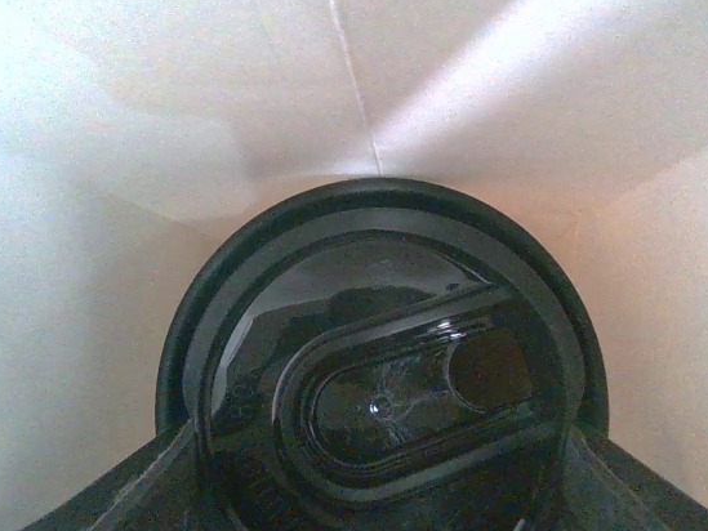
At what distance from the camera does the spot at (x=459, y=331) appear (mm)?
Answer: approximately 94 mm
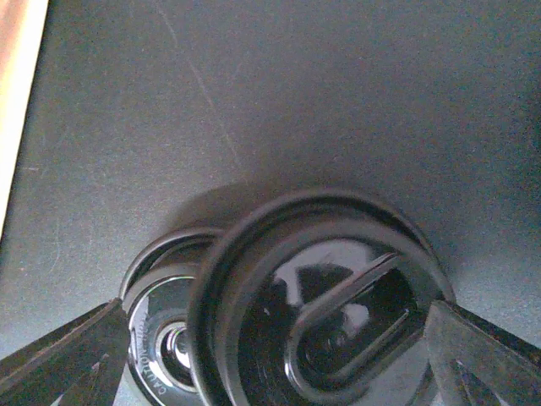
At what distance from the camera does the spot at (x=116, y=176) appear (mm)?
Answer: approximately 151 mm
